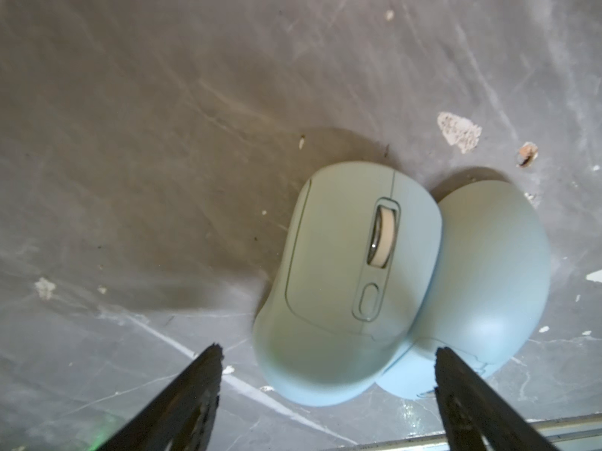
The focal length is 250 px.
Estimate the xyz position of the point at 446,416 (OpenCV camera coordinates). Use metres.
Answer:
(0.049, 0.061, 0.083)

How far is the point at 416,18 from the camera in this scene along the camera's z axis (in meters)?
0.082

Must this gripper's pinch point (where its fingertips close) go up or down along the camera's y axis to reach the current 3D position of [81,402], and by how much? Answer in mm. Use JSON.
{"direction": "down", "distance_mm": 32}

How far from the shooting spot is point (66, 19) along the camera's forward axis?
0.255 ft

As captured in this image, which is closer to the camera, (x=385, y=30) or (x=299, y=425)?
(x=385, y=30)

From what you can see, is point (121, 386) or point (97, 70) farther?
point (121, 386)

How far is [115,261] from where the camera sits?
10.8 cm

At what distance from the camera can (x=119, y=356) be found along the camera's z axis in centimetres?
12.6

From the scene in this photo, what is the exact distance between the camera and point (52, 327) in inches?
4.61

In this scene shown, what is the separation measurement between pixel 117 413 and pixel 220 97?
0.503 feet

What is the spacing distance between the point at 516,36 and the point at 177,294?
166mm

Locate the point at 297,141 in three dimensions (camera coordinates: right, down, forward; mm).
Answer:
(-1, -29, 94)

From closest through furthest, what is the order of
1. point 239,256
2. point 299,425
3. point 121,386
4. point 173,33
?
point 173,33 < point 239,256 < point 121,386 < point 299,425

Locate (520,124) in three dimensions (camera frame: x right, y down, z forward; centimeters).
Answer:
(9.3, -4.0, 9.8)

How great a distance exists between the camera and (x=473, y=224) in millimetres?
89

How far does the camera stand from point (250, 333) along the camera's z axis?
127 millimetres

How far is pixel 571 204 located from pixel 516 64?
75mm

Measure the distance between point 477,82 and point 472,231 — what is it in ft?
0.179

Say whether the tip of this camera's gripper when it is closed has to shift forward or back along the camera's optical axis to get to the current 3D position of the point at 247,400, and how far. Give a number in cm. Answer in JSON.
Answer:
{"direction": "forward", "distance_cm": 4.8}

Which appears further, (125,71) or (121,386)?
(121,386)

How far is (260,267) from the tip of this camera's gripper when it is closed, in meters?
0.044

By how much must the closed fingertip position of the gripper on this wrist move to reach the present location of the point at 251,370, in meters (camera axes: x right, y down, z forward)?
(-0.034, 0.023, 0.040)

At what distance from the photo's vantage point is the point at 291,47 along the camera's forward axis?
8.3 centimetres

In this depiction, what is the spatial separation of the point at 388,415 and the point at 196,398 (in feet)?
0.447

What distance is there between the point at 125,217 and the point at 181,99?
0.153ft

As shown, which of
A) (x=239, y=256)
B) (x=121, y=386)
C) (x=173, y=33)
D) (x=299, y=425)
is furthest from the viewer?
(x=299, y=425)

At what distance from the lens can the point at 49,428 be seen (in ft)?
0.455
